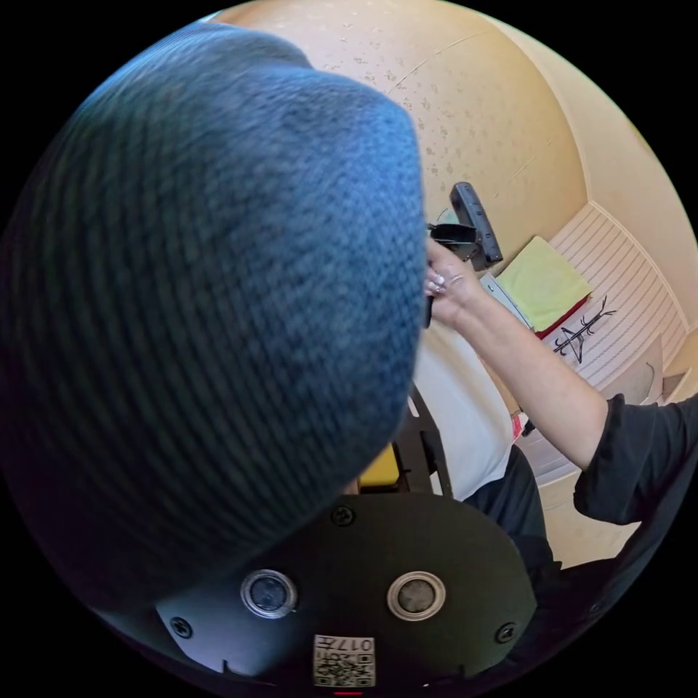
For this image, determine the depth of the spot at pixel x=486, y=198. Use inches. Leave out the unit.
65
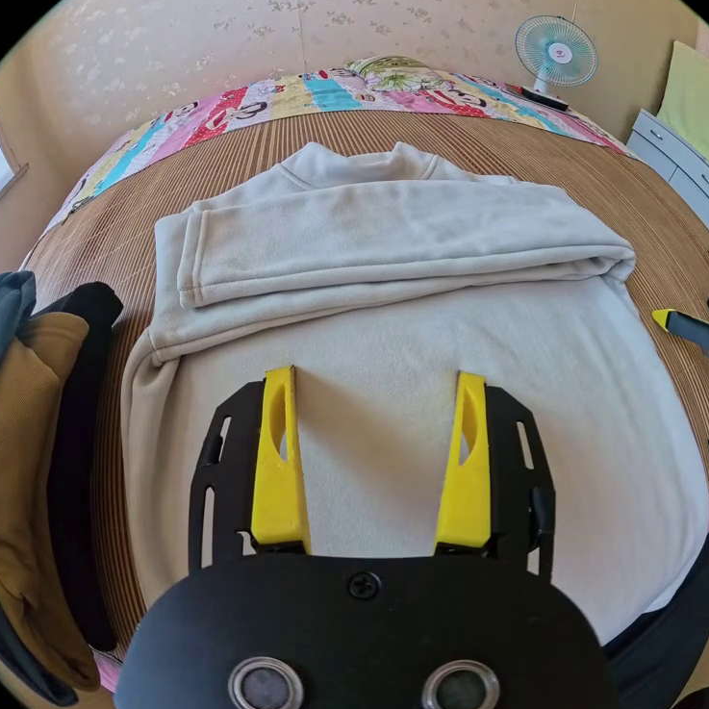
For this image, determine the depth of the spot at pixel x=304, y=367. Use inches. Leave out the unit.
8
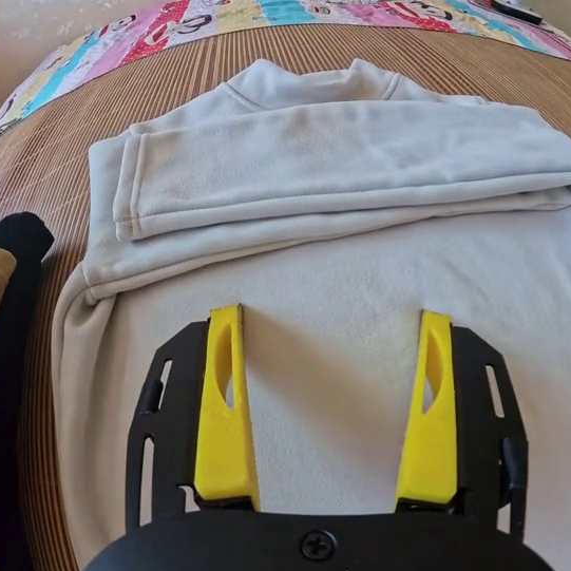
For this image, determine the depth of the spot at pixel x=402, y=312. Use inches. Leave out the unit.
8
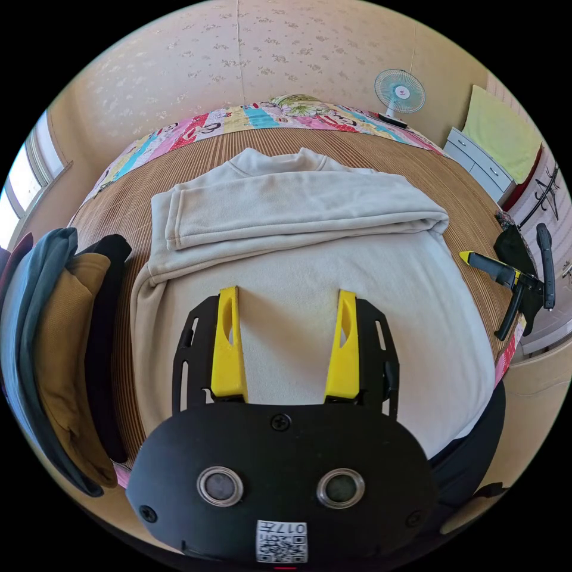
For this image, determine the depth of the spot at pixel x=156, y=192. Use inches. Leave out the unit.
13
